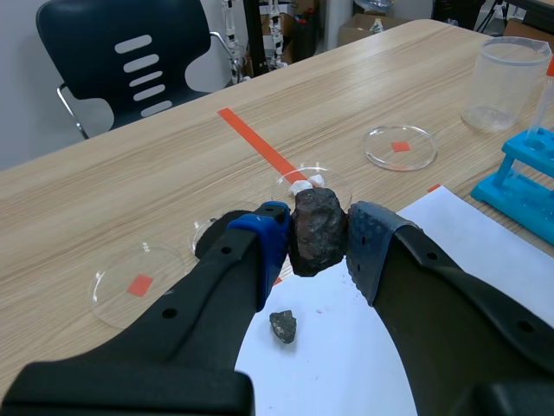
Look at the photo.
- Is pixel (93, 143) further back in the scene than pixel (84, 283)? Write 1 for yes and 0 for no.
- 1
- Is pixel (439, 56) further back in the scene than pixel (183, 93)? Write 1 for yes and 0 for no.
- 0
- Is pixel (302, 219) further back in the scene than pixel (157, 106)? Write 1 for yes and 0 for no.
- 0
